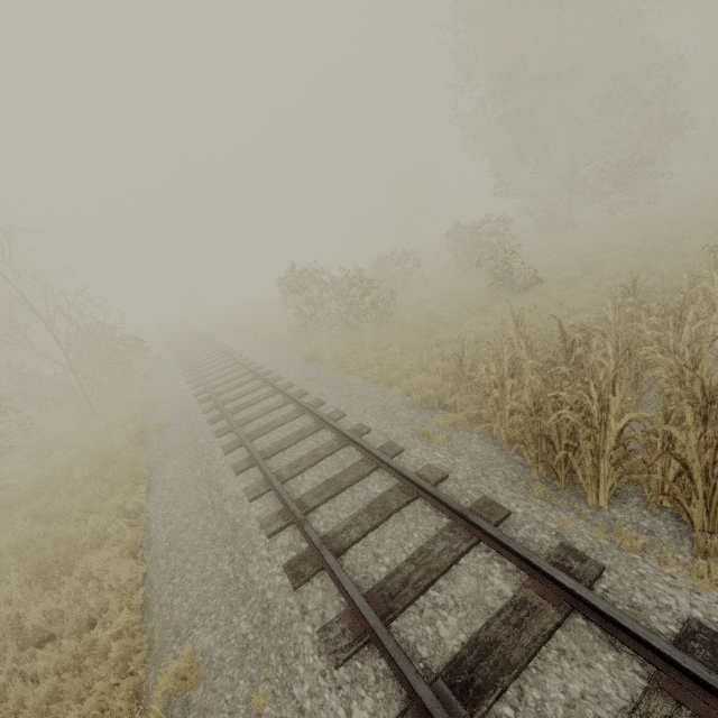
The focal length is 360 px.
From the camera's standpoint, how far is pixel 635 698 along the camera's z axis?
258 centimetres

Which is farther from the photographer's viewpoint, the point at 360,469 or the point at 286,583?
the point at 360,469

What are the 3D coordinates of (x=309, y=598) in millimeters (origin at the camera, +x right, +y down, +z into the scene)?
(-558, 2677, 4012)

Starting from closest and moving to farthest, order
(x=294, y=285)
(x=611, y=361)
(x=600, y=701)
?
(x=600, y=701)
(x=611, y=361)
(x=294, y=285)

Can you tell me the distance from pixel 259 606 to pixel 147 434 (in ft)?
28.0

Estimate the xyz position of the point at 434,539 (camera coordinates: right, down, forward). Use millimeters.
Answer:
(890, 2116, 4219)

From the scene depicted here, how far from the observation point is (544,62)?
74.6ft

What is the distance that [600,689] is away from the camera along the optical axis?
267 centimetres

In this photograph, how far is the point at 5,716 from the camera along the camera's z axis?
4086 mm

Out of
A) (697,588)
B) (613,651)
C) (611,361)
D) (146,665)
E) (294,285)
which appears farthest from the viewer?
(294,285)

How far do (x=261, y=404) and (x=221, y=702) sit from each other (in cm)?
684

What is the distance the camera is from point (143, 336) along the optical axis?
3128 centimetres

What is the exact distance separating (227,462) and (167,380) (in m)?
10.3

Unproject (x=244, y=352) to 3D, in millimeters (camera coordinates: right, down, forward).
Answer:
(-5190, -278, 16203)

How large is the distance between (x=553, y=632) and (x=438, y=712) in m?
1.20

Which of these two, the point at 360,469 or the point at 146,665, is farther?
the point at 360,469

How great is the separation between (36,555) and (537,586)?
25.9 feet

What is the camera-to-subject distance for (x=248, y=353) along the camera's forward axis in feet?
51.8

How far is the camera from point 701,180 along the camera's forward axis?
99.2 ft

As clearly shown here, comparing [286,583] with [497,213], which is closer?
[286,583]

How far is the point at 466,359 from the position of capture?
770 centimetres

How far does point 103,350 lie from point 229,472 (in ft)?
44.5

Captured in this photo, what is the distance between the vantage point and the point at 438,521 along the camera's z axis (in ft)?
14.8
